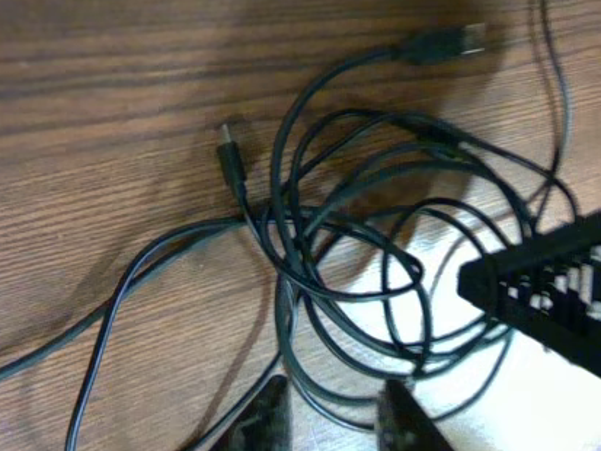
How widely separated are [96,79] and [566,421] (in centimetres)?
35.5

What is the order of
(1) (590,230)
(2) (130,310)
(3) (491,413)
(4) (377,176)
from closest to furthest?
(1) (590,230) < (2) (130,310) < (4) (377,176) < (3) (491,413)

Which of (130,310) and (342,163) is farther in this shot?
(342,163)

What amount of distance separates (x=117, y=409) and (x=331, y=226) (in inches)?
4.62

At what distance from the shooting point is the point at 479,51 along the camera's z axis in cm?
22.9

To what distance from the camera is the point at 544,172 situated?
260mm

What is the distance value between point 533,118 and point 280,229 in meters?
0.161

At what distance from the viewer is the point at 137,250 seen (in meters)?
0.190

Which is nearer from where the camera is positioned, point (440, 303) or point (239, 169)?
point (239, 169)

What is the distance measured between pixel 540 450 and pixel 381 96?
272mm

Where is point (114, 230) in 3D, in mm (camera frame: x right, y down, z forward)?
(-69, 2, 185)

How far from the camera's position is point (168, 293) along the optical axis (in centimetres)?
19.7

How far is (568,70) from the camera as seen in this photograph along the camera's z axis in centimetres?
25.4

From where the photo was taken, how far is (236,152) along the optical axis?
7.59 inches

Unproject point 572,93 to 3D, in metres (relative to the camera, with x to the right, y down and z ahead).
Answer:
(0.157, -0.076, 0.259)

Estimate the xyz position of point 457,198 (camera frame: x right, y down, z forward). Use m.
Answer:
(0.083, -0.014, 0.242)

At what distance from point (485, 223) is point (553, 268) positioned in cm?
7.5

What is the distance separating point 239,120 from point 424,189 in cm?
9.8

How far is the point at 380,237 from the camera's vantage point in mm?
218

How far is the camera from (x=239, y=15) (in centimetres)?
18.6

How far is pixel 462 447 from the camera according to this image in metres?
0.282

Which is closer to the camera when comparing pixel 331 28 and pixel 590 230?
pixel 590 230

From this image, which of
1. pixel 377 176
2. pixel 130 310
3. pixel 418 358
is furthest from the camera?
pixel 418 358
